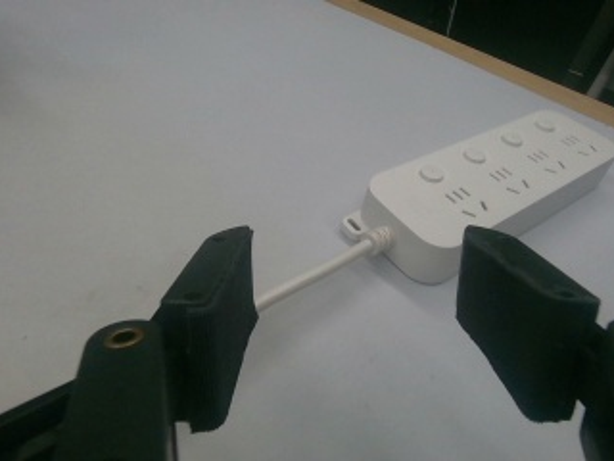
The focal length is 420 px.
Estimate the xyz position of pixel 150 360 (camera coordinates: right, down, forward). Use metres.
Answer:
(-0.023, 0.019, 0.060)

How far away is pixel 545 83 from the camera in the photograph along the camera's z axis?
0.484 metres

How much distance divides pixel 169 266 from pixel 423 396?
0.472 feet

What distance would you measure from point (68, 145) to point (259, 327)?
0.201m

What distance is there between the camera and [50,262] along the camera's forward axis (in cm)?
22.1

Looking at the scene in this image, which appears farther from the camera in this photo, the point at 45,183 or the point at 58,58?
the point at 58,58

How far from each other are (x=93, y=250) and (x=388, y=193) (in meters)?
0.167

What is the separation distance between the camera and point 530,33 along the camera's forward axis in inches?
63.53

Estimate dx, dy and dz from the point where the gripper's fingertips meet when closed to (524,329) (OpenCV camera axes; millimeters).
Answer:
(31, 12, -35)

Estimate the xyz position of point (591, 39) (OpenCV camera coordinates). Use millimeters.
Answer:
(1012, -678, 1461)

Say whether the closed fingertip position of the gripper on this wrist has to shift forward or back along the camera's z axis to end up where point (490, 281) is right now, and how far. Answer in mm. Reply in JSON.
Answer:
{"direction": "back", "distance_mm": 25}

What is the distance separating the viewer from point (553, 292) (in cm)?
7.1

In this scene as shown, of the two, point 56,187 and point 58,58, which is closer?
point 56,187

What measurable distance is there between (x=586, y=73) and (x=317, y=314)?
179.0 cm

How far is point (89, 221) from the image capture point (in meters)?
0.244

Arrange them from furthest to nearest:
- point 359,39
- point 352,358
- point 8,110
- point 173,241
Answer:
point 359,39 → point 8,110 → point 173,241 → point 352,358

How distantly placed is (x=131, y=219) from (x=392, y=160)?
0.613 ft

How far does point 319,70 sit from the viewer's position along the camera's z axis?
409 mm

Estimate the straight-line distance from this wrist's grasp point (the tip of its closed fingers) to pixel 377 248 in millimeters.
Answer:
115

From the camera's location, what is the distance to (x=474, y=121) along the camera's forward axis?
0.366 m

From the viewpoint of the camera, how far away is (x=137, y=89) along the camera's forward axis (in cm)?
35.4

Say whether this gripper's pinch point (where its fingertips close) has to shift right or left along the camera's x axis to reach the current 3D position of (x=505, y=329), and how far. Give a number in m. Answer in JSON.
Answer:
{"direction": "right", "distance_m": 0.030}

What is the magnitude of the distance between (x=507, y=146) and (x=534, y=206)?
0.056 m

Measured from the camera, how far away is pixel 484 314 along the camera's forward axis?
0.090m

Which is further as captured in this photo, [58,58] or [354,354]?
[58,58]

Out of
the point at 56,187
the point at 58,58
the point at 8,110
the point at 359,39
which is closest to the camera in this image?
the point at 56,187

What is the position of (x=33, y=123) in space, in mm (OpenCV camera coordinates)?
(-202, -79, 307)
